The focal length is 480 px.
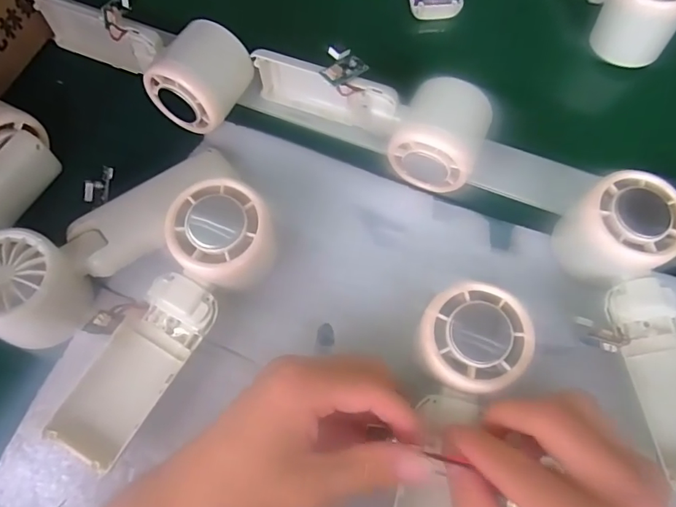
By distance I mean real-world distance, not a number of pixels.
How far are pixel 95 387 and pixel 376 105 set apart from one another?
23.8 centimetres

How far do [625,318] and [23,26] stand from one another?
1.461 ft

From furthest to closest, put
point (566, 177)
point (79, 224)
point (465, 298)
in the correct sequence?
point (566, 177) → point (79, 224) → point (465, 298)

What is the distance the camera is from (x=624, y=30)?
1.181 feet

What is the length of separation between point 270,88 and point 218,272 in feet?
0.566

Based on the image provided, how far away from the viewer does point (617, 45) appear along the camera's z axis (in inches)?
14.54

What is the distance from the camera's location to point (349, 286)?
30.3 centimetres

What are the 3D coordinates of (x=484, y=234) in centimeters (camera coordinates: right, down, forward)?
(9.7, -1.2, 31.6)

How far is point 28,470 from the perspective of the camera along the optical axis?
26.8 cm

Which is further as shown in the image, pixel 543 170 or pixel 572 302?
pixel 543 170

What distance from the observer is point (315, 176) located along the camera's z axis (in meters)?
0.325

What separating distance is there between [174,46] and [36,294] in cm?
18.0

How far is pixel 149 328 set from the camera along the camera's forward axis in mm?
275

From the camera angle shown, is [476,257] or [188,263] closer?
[188,263]

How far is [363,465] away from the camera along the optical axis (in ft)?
0.709

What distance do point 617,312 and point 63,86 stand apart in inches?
16.37

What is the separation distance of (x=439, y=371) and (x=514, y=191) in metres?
0.165

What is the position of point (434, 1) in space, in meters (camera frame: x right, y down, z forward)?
(0.079, -0.205, 0.390)

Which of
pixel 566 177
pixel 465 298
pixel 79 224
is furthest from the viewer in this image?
pixel 566 177

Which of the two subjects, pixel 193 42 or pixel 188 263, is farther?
pixel 193 42

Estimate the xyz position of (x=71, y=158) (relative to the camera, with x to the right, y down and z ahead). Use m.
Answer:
(-0.190, -0.068, 0.347)

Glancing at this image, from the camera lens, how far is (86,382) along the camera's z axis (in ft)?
0.857

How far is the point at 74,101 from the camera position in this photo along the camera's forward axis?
0.374 metres
